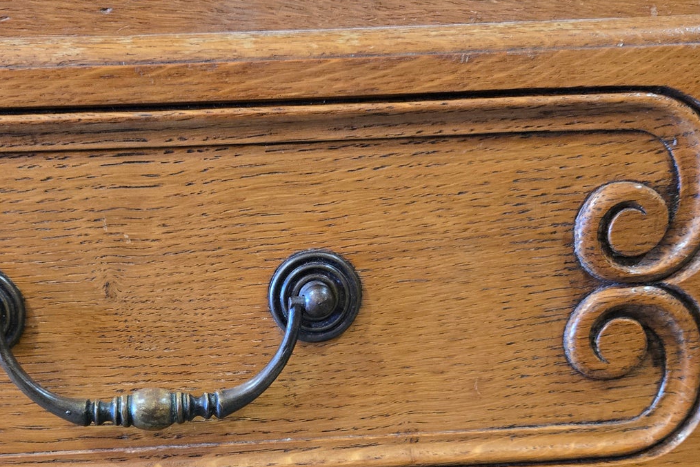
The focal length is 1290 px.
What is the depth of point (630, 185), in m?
0.410
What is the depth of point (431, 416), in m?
0.424
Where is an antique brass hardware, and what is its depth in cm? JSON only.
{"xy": [1, 321], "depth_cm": 39.9}
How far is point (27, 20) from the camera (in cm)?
40.2
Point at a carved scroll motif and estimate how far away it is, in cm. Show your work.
Position in the image: (638, 272)
Opposite edges: (619, 452), (675, 99)
Span in pixels = √((675 − 619)² + (452 − 99)²) = 357 px
Real span ≈ 11.6 cm
Distance = focal length × real span / span in pixels = 1290 × 11.6 / 357 = 41.9 cm
